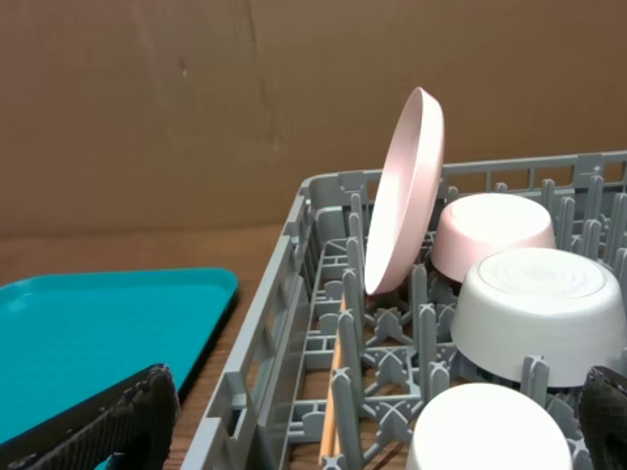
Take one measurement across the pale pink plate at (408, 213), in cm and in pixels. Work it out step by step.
Physical size ≈ 15.3 cm
Edge pixels: (382, 291), (430, 96)
Size in the image = √((430 − 382)² + (291 − 96)²) = 201 px
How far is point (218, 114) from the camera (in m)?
0.571
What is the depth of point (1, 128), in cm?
58.7
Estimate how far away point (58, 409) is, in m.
0.337
